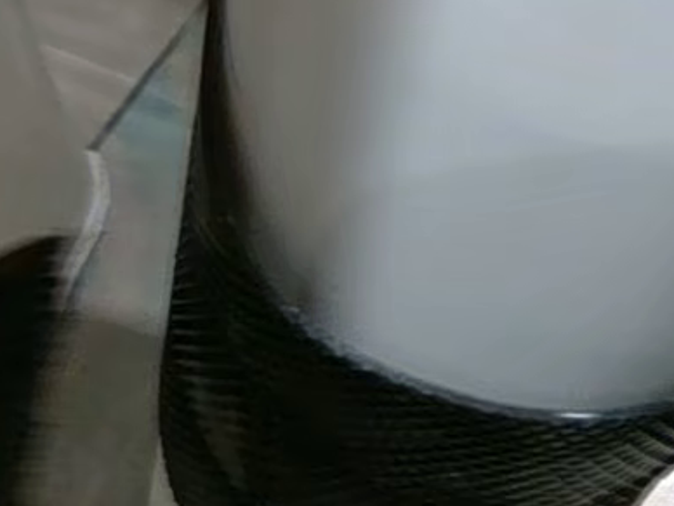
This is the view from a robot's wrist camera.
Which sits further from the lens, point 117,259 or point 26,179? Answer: point 117,259
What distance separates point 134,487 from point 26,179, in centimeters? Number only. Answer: 8.3
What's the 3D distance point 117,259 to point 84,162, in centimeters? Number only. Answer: 3.0
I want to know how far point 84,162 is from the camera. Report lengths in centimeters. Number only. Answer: 32.7
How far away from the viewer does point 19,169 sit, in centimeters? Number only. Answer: 27.7
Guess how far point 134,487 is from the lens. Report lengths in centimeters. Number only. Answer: 28.2
